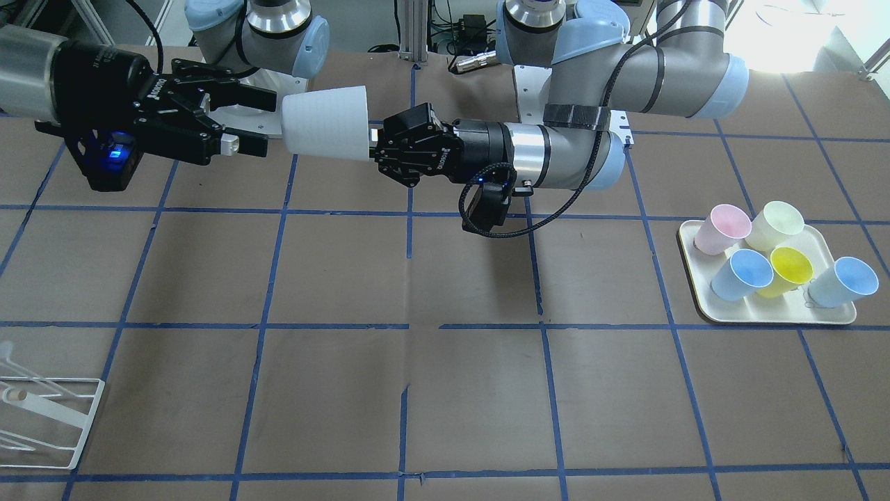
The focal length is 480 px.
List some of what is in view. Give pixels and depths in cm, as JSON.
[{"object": "white wire cup rack", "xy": [44, 422], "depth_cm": 74.4}]
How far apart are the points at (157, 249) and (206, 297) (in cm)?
14.7
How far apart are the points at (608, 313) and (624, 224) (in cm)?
20.8
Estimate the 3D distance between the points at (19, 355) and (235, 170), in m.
0.475
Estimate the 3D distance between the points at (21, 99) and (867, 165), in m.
1.472
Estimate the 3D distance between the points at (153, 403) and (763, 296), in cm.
107.7
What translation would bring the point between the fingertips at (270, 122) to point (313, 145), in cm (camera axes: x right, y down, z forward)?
4.4, 2.4, 0.0
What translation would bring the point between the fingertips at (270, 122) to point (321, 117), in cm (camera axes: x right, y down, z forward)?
5.6, 0.0, -1.5
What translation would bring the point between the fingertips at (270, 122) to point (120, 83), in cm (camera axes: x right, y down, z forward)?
-10.0, -1.3, -7.6
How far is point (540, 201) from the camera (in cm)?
99.9
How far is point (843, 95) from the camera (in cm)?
120.7
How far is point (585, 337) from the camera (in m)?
0.858
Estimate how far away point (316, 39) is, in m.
0.903
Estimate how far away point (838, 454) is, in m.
0.778
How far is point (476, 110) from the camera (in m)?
1.108
